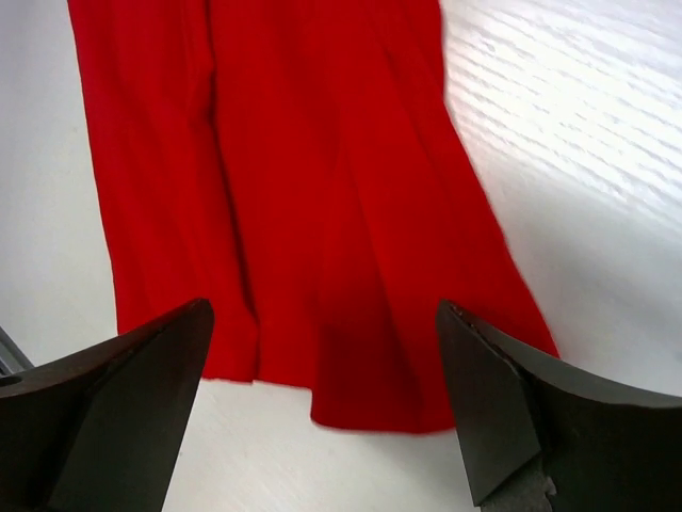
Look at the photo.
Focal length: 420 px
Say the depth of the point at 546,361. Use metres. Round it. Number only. 0.09
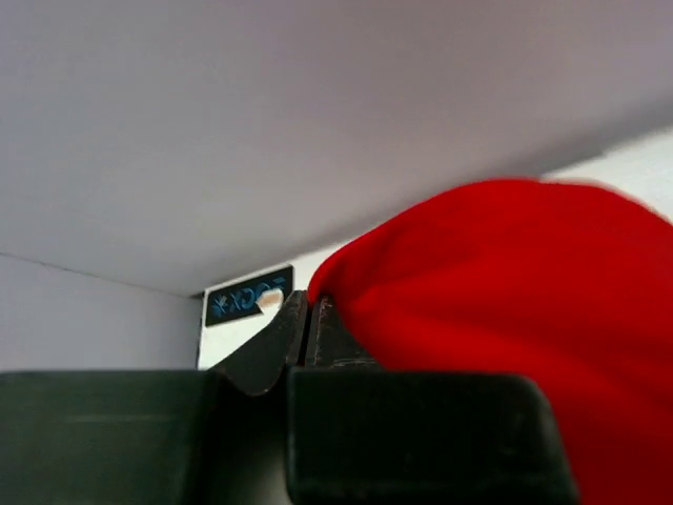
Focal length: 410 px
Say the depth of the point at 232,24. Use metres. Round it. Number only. 0.15
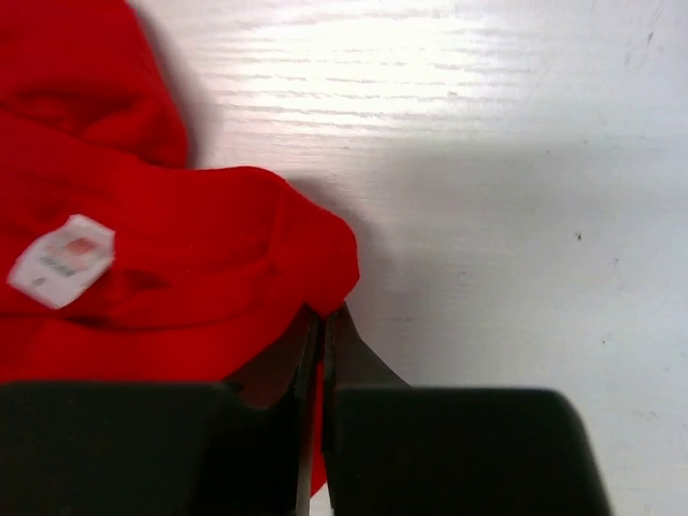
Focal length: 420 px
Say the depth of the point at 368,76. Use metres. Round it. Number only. 0.14
